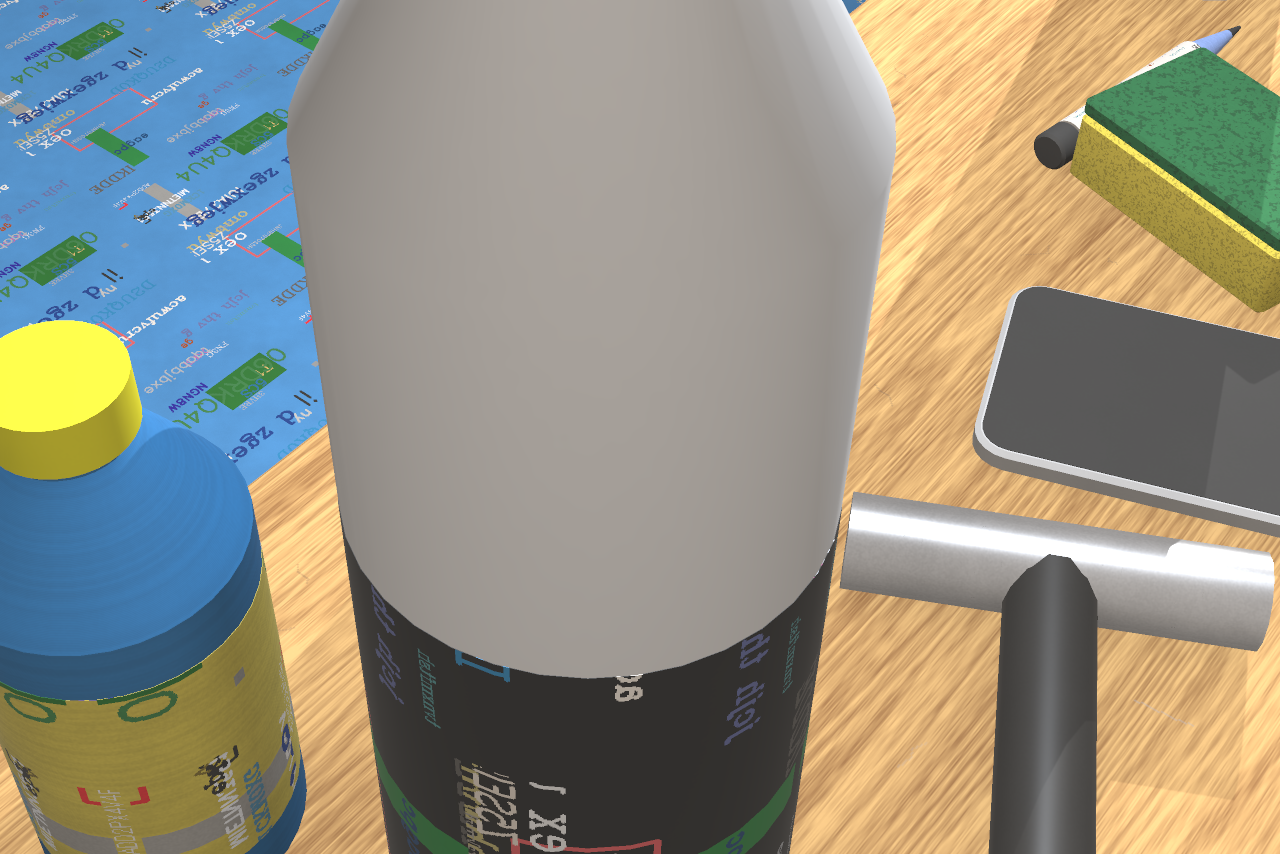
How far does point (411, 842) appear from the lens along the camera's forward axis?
1.180ft

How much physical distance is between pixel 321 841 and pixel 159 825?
5.3 centimetres

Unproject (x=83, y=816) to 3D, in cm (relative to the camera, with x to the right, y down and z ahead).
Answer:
(-12.1, 8.5, 40.1)

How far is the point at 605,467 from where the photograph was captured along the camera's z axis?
258mm

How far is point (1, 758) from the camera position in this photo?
1.516ft

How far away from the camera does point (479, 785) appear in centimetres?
32.3

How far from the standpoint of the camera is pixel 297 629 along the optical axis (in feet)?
1.61

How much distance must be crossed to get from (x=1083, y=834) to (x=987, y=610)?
0.262ft

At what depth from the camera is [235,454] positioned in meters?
1.52

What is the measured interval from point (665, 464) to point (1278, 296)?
38.3 cm

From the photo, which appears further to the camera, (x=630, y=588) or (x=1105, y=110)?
(x=1105, y=110)

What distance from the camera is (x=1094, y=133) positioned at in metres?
0.61

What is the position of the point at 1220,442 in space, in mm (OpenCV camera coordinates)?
(168, 4, 536)

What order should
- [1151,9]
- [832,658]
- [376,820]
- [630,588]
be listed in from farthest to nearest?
[1151,9] → [832,658] → [376,820] → [630,588]

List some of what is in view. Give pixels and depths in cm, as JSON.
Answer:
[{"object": "hammer", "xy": [1054, 631], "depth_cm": 46.5}]

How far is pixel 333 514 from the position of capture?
1.707 ft

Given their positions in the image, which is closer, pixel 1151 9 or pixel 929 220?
pixel 929 220

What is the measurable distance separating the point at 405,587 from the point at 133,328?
138.8cm
